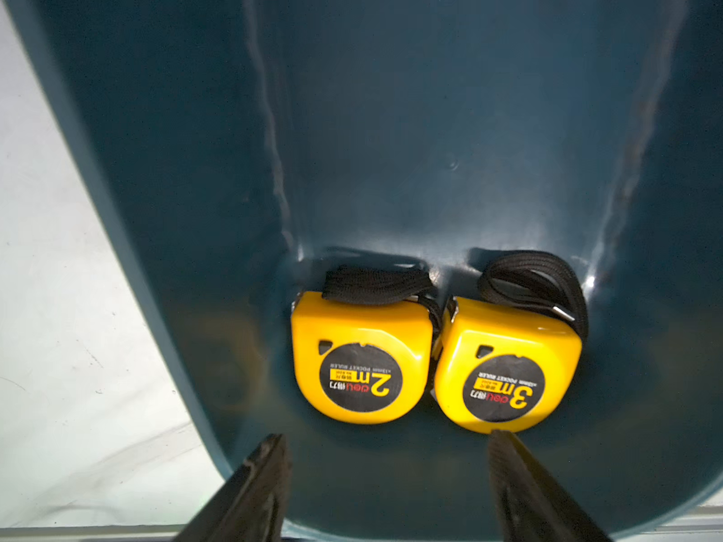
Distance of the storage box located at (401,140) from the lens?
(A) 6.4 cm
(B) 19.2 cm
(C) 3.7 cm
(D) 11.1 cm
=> D
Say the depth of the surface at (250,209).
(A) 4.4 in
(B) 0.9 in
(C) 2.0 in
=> A
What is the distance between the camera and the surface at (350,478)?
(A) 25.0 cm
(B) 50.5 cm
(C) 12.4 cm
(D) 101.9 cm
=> C
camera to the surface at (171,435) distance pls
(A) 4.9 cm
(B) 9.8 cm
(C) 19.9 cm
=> C
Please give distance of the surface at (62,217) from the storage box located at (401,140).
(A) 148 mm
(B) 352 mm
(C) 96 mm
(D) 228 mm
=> A
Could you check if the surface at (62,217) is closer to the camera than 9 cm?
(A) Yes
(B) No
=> B
